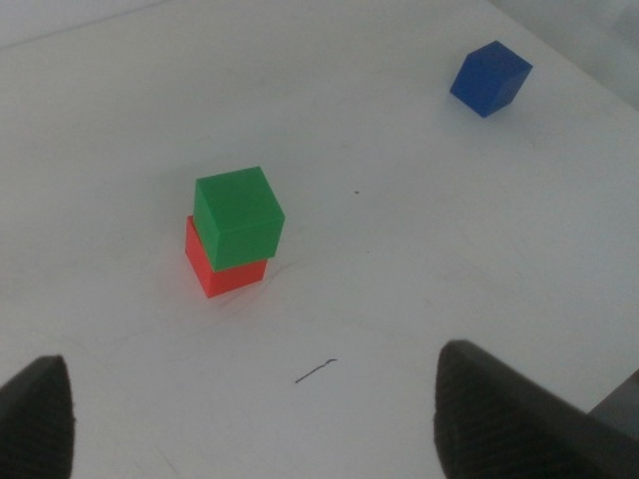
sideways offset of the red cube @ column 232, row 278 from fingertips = left 1 centimeter
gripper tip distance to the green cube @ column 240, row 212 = 31 centimeters
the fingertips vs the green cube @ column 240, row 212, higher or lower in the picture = lower
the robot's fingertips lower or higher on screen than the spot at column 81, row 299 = lower
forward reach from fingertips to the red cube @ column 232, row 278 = 34 centimeters
